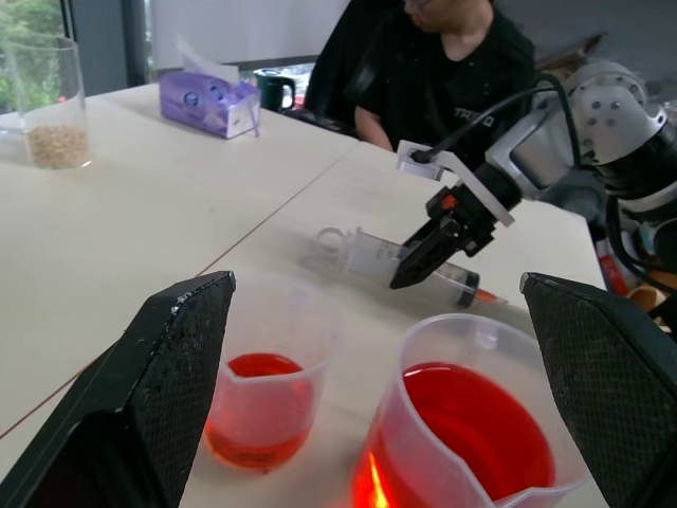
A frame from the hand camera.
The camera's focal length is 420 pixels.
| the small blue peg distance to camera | Small blue peg not visible |
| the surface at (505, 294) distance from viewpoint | 42.0 cm |
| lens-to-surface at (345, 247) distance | 38.8 cm |
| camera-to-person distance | 94.1 cm |
